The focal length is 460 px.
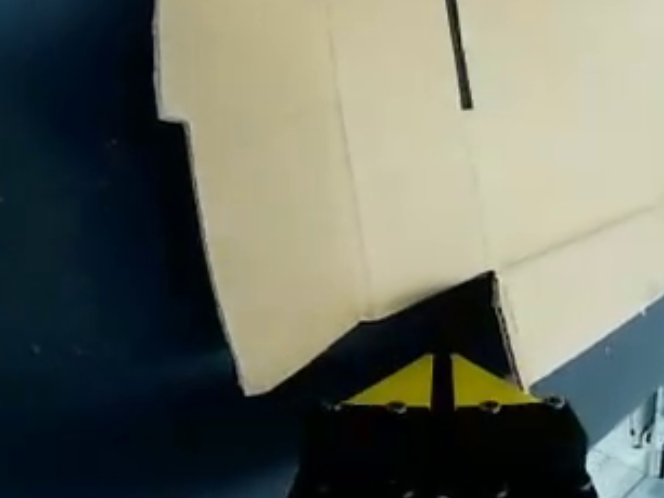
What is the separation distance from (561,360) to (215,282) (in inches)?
4.39

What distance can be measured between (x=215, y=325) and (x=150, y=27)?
0.065m

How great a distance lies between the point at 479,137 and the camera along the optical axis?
4.60 inches

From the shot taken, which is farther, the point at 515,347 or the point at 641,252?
the point at 641,252

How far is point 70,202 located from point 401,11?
90 mm

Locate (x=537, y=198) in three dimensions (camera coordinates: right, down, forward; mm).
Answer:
(62, -15, 128)

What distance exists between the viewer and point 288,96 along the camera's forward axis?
8.7cm

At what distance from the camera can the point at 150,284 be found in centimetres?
9.1

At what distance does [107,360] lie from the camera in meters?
0.088

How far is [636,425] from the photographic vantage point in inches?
59.41

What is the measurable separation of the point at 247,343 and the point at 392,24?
0.266 feet

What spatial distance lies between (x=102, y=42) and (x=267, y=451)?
9.8 cm

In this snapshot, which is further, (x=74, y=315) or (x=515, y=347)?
(x=515, y=347)

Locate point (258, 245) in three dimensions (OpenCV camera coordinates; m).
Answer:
(-0.013, 0.000, 0.079)

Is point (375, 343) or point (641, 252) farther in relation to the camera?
point (641, 252)

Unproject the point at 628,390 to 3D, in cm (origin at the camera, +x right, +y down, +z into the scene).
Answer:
(12.9, 7.0, 16.8)

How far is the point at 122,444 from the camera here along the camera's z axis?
0.090 m

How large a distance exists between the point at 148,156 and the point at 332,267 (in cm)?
4.5

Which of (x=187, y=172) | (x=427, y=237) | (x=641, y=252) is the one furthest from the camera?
(x=641, y=252)

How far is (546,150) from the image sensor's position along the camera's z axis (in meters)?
0.128

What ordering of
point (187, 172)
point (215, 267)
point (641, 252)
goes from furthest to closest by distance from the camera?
point (641, 252)
point (187, 172)
point (215, 267)

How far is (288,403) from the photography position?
105 millimetres

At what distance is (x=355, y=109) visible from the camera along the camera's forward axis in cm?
10.1
